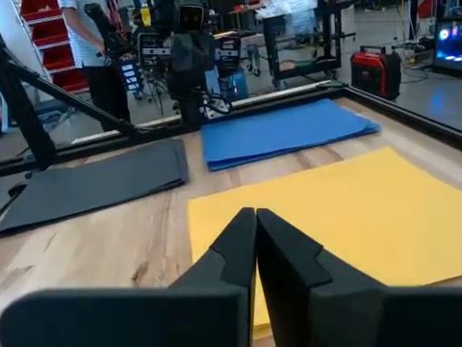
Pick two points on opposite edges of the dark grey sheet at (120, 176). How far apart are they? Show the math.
Physical span ≈ 32.0 cm
Edge pixels: (11, 207), (185, 158)
Span in the image = √((185 - 11)² + (207 - 158)²) = 181 px
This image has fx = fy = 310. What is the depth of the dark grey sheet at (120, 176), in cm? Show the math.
Distance from the camera = focal length × physical span / span in the image = 310 × 32.0 / 181 = 54.8 cm
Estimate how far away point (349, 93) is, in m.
0.722
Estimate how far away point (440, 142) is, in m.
0.457
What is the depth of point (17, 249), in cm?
43.2
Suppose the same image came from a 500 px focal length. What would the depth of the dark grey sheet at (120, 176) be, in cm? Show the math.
Distance from the camera = focal length × physical span / span in the image = 500 × 32.0 / 181 = 88.4 cm
